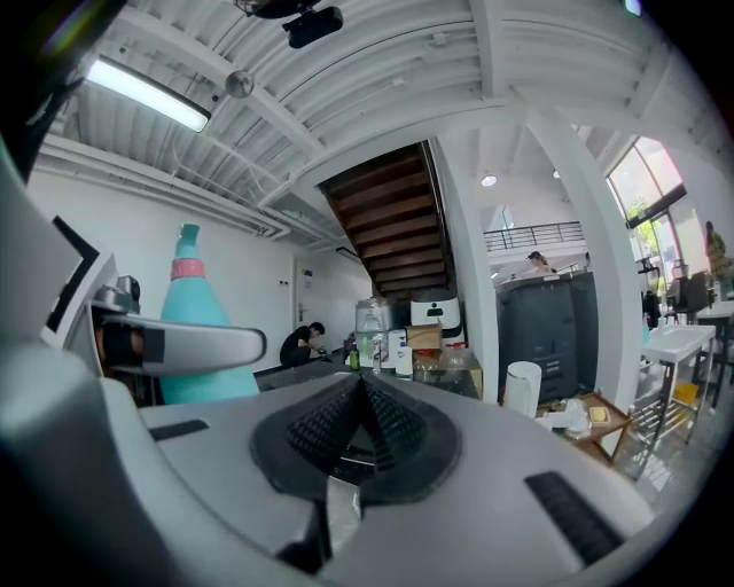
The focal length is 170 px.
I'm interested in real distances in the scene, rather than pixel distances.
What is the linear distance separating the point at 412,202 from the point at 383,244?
0.77 metres

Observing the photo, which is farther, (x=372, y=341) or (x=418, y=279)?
(x=418, y=279)

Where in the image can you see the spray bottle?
[195,300]

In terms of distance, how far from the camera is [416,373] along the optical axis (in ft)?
2.80

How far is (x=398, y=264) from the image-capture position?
2.63 m

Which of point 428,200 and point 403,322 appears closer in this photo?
point 428,200

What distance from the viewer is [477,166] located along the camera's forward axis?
13.726 ft

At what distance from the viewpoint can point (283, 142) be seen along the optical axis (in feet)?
4.29

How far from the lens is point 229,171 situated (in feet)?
4.79

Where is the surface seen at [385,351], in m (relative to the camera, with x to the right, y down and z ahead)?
(0.216, 0.724, 1.971)

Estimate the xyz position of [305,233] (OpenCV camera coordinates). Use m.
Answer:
(-1.157, -1.065, 3.041)

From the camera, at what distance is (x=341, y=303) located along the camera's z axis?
161.47 inches

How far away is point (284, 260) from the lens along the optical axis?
291.6cm

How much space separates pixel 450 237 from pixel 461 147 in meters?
3.40

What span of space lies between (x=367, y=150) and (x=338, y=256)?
9.849 ft

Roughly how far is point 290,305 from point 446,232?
2.90 meters

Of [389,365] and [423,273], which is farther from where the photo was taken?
[423,273]

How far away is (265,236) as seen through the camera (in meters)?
2.58
